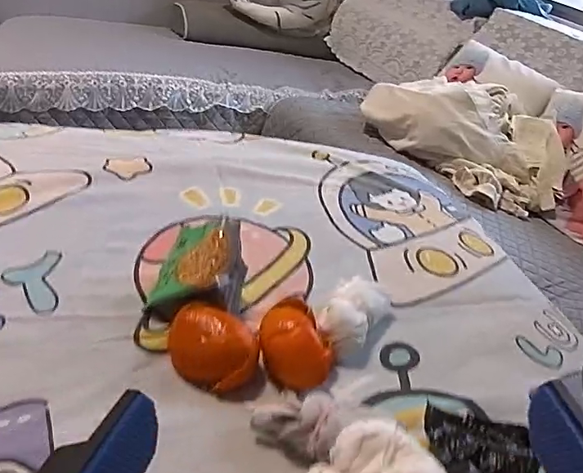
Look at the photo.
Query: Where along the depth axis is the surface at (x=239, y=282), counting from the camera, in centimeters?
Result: Roughly 36.2 cm.
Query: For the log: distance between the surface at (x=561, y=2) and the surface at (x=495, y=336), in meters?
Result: Around 1.998 m, point to point.
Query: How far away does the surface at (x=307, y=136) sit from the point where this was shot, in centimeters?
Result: The depth is 128.1 cm.
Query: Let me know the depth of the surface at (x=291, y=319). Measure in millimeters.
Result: Looks like 327 mm.
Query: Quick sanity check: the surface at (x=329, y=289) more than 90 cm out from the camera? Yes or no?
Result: No
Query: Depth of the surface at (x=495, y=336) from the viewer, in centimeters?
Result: About 40.2 cm from the camera.
